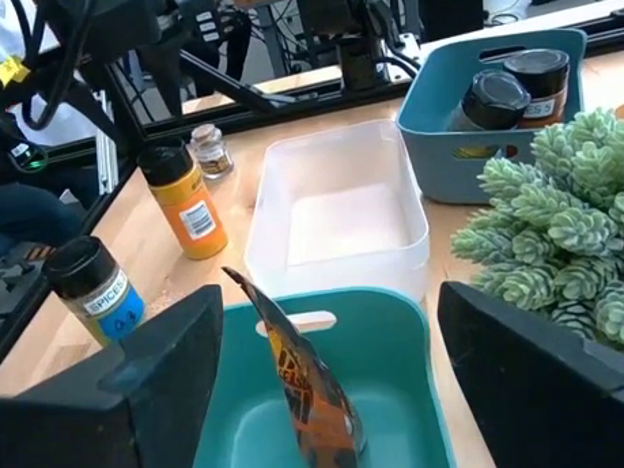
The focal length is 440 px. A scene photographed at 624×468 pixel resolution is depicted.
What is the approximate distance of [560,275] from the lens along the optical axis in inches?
7.33

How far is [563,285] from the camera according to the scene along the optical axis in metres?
0.186

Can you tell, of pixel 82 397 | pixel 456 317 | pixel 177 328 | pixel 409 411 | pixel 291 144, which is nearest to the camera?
pixel 82 397

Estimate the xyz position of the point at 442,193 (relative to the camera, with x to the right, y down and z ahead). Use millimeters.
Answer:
(113, -35, 389)

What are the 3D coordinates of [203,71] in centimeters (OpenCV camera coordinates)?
(-14.8, -22.1, 58.8)

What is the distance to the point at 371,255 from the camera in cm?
28.0

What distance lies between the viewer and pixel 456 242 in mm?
235

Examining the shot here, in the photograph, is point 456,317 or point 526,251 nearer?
point 456,317

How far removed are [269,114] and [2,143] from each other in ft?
1.451

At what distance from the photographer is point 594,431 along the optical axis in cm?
6.1

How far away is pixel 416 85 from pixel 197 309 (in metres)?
0.389

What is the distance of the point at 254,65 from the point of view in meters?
2.238

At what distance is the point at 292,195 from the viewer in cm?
45.5

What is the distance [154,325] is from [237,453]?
216 millimetres

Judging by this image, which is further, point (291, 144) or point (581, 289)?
point (291, 144)

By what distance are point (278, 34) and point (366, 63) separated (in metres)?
1.467

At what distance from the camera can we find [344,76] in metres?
0.604

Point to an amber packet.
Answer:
(295, 373)
